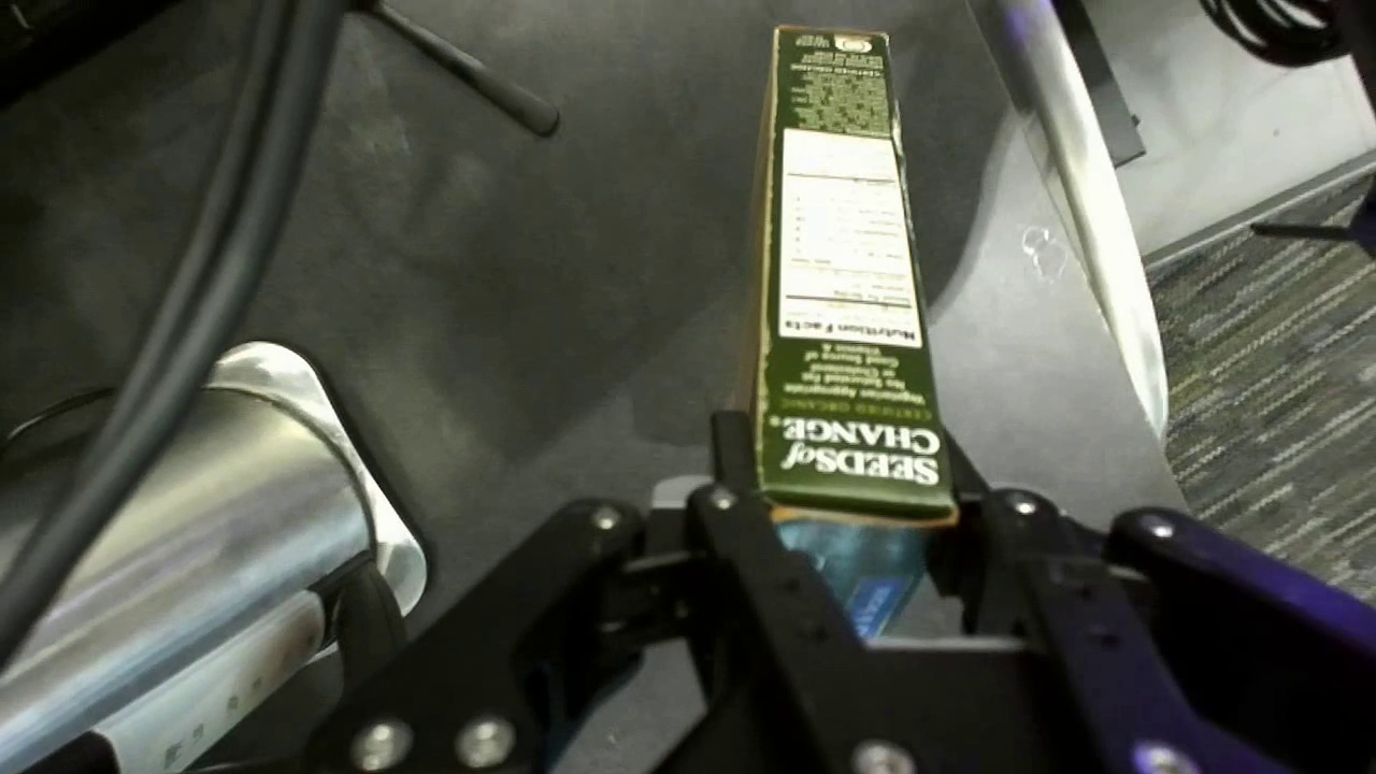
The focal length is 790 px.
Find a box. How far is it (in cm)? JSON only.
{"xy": [853, 471], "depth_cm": 14.0}
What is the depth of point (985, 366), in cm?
37.3
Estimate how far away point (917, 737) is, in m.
0.072
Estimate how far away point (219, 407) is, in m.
0.390
